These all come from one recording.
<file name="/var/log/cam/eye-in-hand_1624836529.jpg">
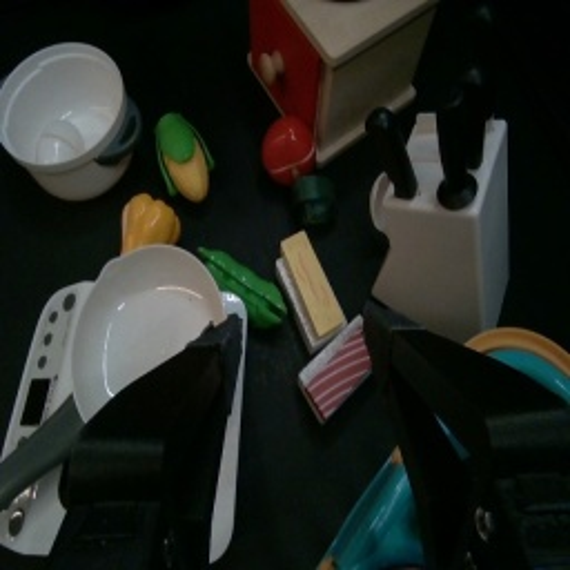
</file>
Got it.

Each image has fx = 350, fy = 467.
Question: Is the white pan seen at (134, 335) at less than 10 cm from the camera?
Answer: no

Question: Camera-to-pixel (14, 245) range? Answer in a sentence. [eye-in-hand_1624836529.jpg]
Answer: The camera sees pixel (14, 245) at a depth of 33.2 cm.

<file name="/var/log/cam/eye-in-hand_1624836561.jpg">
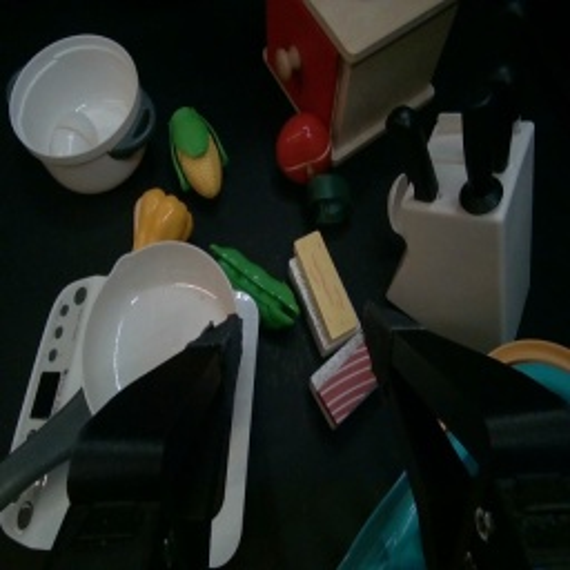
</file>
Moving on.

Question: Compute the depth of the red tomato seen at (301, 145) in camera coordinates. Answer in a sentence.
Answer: From the lens, the red tomato seen at (301, 145) is about 33.1 cm away.

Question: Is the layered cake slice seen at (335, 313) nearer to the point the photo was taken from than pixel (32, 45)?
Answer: yes

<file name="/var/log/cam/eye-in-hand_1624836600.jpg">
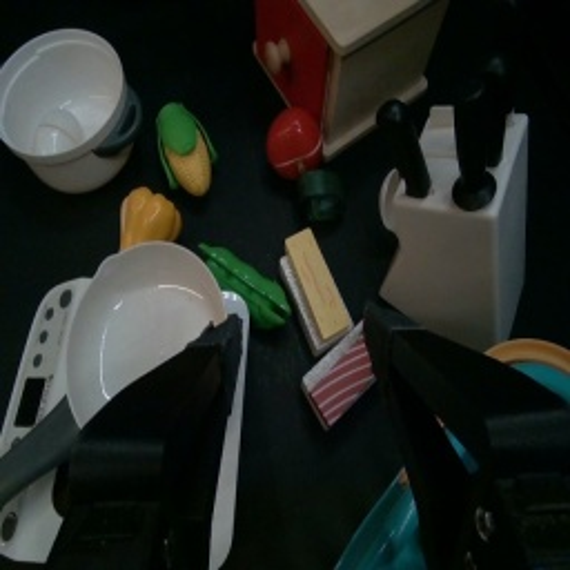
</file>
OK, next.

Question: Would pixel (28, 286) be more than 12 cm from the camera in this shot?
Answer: yes

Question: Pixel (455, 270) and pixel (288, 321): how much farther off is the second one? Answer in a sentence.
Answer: Depth-wise, pixel (288, 321) exceeds pixel (455, 270) by 6.6 cm.

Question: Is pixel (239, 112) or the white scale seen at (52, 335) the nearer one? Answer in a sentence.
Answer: Of the two, pixel (239, 112) and the white scale seen at (52, 335), the one nearest the camera is the white scale seen at (52, 335).

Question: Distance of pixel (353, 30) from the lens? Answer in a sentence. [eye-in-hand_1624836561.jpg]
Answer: Pixel (353, 30) has a depth from the camera of 28.5 cm.

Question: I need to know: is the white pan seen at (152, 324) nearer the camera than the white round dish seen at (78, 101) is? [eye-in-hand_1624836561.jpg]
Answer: yes

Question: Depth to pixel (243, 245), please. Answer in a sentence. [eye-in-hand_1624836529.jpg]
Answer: The depth at pixel (243, 245) is 34.4 cm.

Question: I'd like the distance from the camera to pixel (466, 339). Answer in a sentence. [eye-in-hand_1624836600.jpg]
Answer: Pixel (466, 339) lies at roughly 28.1 cm from the camera.

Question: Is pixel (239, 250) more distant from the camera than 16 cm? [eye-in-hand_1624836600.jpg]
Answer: yes

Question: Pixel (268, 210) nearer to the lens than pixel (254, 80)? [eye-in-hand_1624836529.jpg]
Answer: yes

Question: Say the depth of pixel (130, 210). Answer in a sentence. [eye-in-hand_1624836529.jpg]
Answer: The estimated depth of pixel (130, 210) from the camera is 30.8 cm.

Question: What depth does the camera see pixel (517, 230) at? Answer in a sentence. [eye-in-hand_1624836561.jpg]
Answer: The distance from the camera to pixel (517, 230) comes out to 23.5 cm.

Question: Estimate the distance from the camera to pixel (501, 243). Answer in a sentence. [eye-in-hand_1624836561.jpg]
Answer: The estimated depth of pixel (501, 243) from the camera is 21.3 cm.

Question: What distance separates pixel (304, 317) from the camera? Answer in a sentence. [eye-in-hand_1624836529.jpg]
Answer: In camera coordinates, pixel (304, 317) has a depth of 30.4 cm.

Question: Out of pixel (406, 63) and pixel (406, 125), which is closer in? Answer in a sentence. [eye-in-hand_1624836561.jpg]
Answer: Pixel (406, 63) and pixel (406, 125) differ in depth, and the closer of them is pixel (406, 125).

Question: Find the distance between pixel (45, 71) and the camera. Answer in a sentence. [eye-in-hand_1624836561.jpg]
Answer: The distance from the camera to pixel (45, 71) is 34.0 cm.

